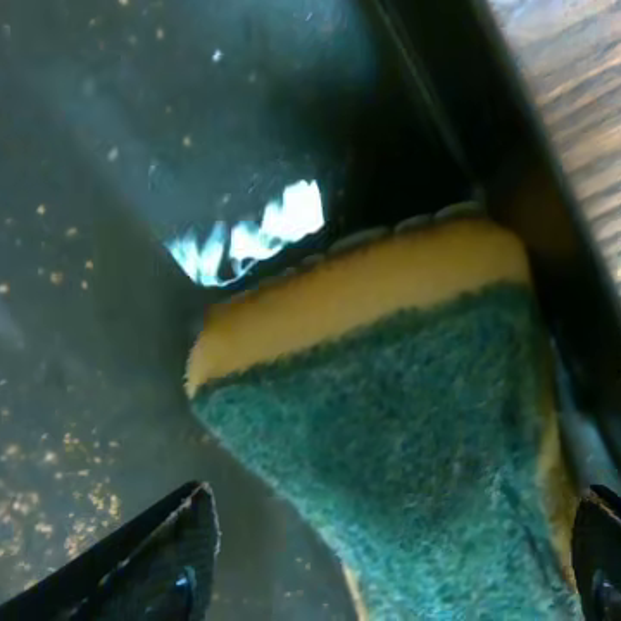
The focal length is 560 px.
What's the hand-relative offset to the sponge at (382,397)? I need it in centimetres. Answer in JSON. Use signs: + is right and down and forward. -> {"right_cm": -0.1, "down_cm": -2.5, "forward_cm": -0.2}
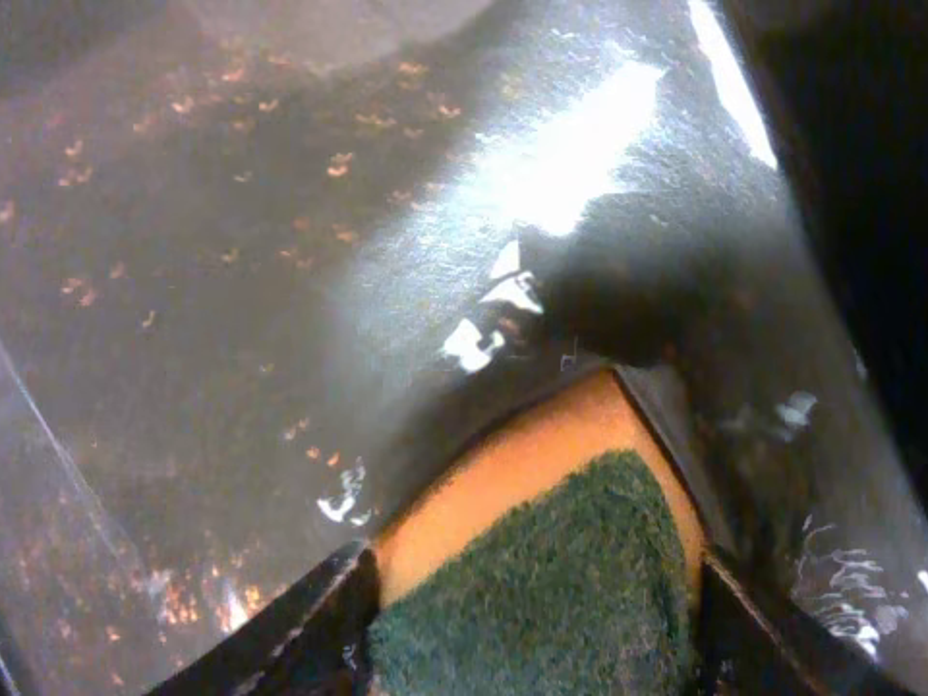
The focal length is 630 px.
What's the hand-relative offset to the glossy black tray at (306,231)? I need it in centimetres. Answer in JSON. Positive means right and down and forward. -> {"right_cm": -3.9, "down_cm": -4.4, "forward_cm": 3.5}
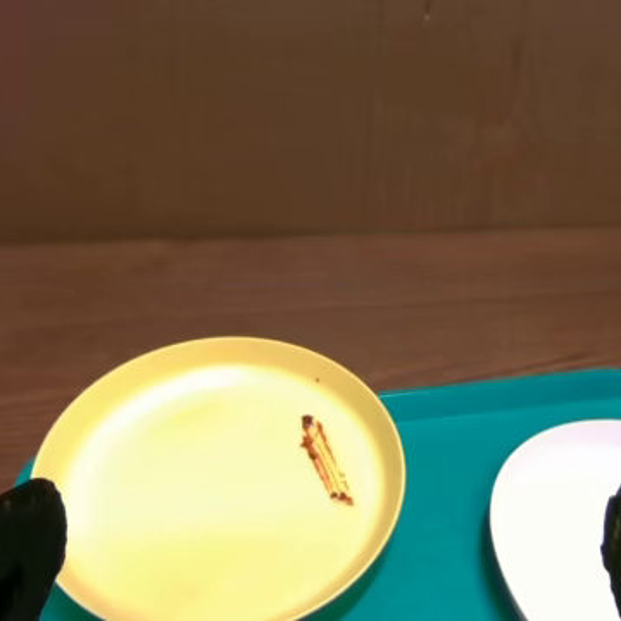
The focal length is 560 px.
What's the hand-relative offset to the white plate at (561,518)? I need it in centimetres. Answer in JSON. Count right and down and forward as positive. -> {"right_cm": 11.9, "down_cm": 15.4, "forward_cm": 14.5}
